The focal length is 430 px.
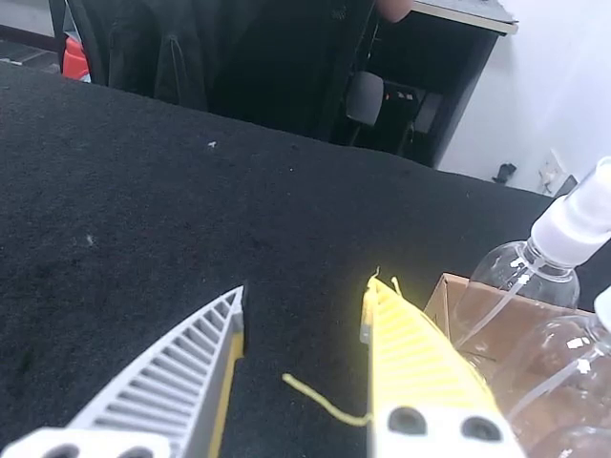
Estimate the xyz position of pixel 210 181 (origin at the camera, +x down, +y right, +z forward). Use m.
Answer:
(-0.042, -0.085, 0.442)

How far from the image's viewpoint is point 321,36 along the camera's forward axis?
2.189ft

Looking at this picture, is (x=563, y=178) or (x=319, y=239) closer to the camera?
(x=319, y=239)

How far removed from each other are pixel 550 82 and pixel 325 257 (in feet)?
5.250

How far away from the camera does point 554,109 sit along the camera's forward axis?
165.3 centimetres

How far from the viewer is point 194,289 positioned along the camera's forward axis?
32.9cm

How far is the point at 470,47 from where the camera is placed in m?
1.557

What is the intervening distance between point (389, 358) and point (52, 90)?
0.567 m

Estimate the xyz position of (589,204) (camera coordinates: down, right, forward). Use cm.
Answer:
(-0.6, 9.9, 14.6)

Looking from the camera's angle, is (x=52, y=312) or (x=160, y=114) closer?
(x=52, y=312)

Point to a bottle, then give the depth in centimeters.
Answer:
(573, 224), 15.1 centimeters

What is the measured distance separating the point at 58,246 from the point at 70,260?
1.9 cm

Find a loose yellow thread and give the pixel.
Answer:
(320, 402)

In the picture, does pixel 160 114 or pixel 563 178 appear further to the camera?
pixel 563 178

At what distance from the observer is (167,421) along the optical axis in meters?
0.085

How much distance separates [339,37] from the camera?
2.214 feet

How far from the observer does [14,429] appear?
0.228m

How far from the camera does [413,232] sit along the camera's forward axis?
43.7 centimetres

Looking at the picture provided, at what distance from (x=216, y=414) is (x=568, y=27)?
182.7 cm
